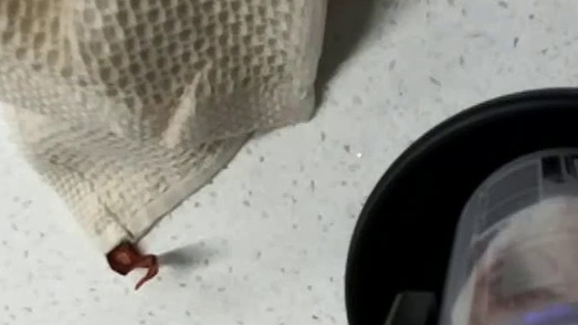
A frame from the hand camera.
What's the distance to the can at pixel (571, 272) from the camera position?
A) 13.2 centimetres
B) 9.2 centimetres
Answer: A) 13.2 centimetres
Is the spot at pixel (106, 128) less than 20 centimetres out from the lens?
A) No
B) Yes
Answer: A) No
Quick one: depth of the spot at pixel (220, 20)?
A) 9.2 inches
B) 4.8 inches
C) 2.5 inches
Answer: A) 9.2 inches
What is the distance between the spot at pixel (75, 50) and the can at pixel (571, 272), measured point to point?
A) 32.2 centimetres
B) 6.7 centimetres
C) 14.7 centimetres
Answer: C) 14.7 centimetres
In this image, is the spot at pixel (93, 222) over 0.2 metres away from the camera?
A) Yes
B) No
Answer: A) Yes
